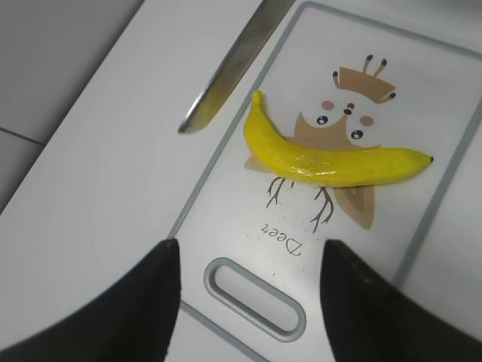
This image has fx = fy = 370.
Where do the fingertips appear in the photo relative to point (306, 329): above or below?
above
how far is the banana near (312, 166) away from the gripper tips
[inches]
9.5 inches
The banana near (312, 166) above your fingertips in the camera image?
yes
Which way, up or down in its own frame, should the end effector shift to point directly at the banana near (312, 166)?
down
